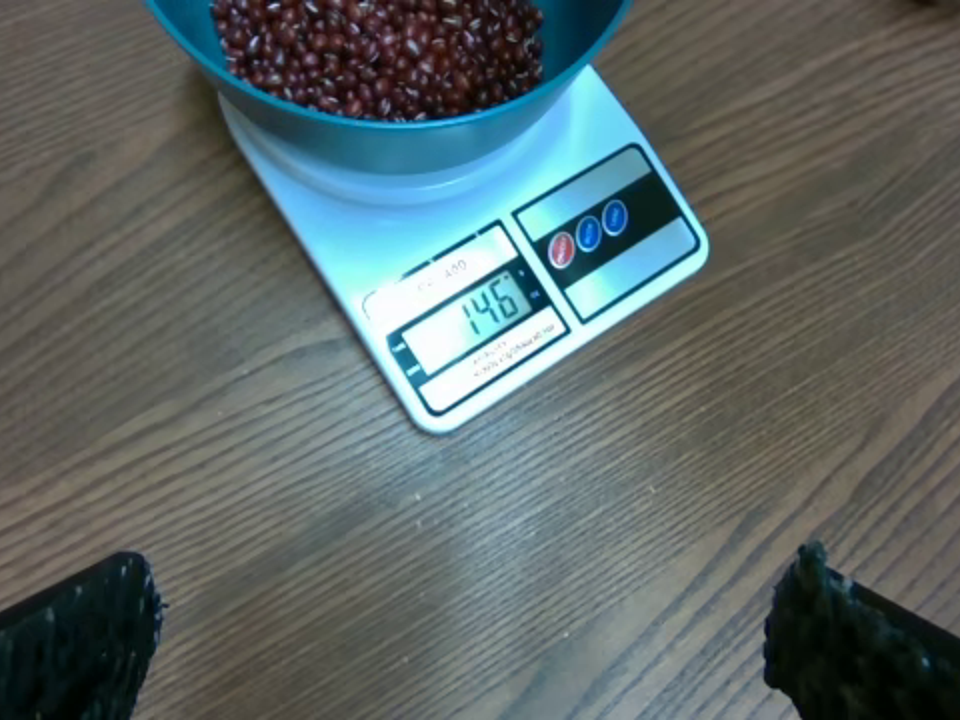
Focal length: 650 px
* **L/R of the scale located at (335, 239) w.r.t. gripper:** Left
* **jaw tips to the scale located at (335, 239) forward along the tool axis:** 18.5 cm
